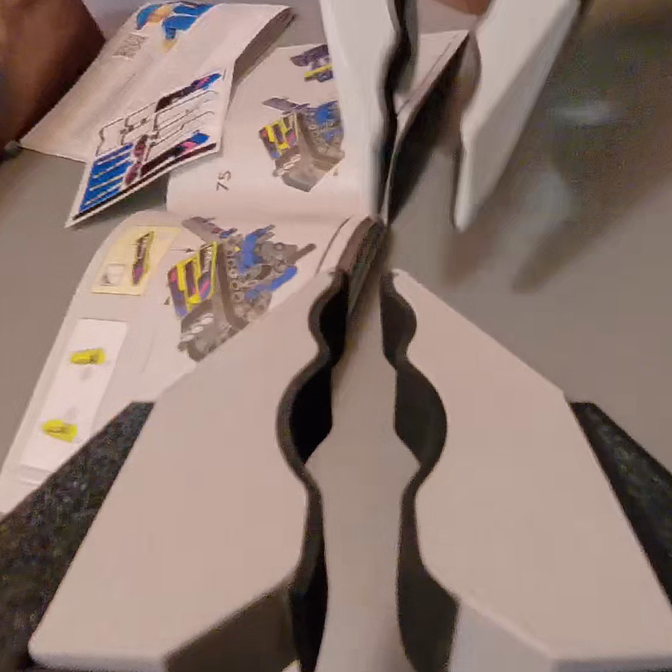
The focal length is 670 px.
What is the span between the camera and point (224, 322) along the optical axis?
21.9 centimetres

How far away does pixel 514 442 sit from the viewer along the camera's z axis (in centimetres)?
8.8

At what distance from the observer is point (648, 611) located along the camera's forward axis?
0.07 m

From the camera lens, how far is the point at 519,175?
247 millimetres

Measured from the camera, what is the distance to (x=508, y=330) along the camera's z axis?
208 millimetres

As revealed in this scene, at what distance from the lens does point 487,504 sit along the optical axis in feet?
0.26
